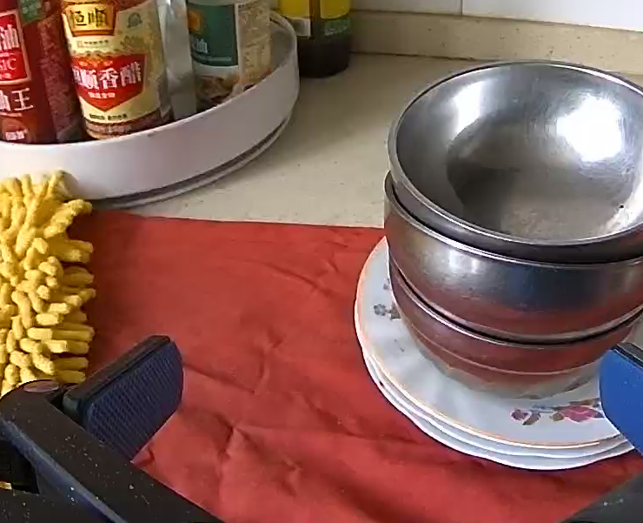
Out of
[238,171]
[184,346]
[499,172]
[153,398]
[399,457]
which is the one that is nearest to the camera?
[153,398]

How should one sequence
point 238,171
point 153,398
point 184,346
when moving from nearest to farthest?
point 153,398, point 184,346, point 238,171

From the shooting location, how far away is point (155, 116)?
424 mm

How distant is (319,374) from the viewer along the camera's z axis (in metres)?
0.32

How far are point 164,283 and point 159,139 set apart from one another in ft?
0.33

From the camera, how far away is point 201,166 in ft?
1.47

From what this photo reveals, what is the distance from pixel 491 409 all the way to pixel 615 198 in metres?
0.10

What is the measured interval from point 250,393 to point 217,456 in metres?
0.04

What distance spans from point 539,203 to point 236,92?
28.5 cm

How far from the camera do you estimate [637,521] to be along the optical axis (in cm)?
6.2

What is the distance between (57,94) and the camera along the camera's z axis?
1.325ft

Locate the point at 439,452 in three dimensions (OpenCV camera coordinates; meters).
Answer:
(0.051, 0.085, 0.278)

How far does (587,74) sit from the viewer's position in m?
0.24

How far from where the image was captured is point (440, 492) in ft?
0.86

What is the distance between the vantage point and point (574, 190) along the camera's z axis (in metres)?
0.24

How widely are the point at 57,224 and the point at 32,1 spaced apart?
0.460 feet

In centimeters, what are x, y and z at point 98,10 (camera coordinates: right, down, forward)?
(-13.9, -14.8, 35.9)

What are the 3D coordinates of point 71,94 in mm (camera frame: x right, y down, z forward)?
(-175, -110, 416)

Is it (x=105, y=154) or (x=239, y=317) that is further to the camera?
(x=105, y=154)

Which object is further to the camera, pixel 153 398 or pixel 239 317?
pixel 239 317

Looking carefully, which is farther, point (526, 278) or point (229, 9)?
point (229, 9)

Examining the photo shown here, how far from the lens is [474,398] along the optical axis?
27.0cm
